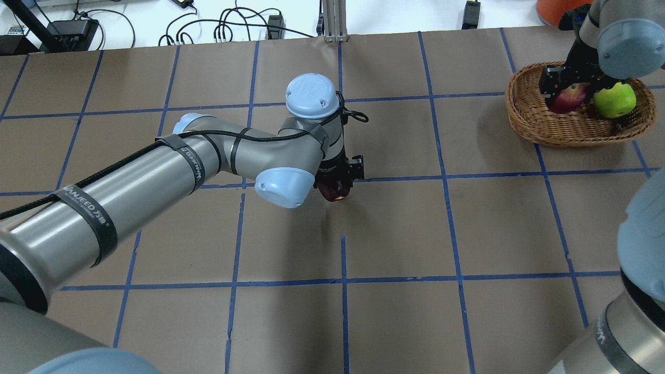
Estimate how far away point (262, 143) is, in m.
0.52
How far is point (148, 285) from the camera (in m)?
0.80
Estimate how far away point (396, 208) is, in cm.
84.5
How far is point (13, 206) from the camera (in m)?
0.91
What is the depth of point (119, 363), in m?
0.21
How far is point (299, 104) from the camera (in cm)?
51.8
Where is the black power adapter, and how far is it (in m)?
(470, 19), 1.151 m
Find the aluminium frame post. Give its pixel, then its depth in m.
(335, 30), 1.030 m
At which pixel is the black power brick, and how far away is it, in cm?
(75, 35), 122.7 cm
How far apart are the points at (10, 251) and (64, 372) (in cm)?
14.0
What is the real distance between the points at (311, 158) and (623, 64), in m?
0.45
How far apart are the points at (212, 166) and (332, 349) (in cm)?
44.9
